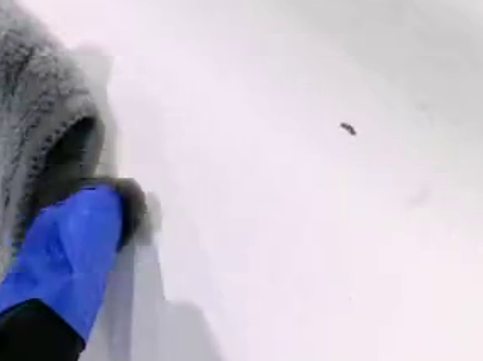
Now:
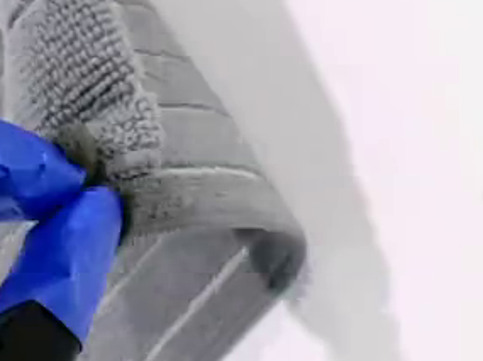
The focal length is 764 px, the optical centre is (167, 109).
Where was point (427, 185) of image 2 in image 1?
out of view
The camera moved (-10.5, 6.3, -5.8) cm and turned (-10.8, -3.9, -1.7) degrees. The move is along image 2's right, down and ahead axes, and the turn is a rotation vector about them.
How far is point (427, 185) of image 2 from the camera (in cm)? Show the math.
In image 1: out of view, so can't triangulate
Depth ~ 23.1 cm
